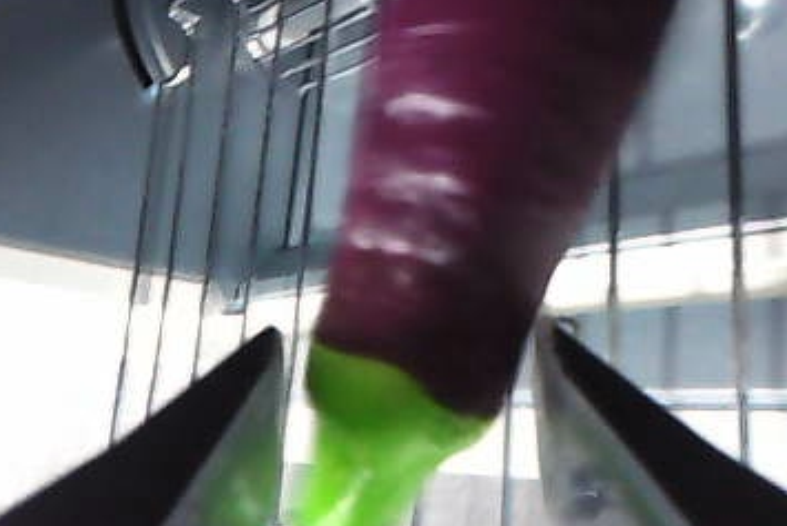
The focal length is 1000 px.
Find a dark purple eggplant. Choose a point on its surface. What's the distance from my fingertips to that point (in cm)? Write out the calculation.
Where the fingertips would meet: at (415, 348), depth ≈ 13.4 cm
Dark purple eggplant: at (522, 49), depth ≈ 11.4 cm
Forward = object depth - fingertip depth = 11.4 - 13.4 = -2.0 cm
Right of the fingertips ≈ 1.2 cm
Down from the fingertips ≈ -3.8 cm
Straight-line distance = √(forward² + right² + down²) = √((-2.0)² + 1.2² + (-3.8)²) = 4.5 cm
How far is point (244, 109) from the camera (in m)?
0.353
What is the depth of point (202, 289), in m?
0.349
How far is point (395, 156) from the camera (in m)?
0.119
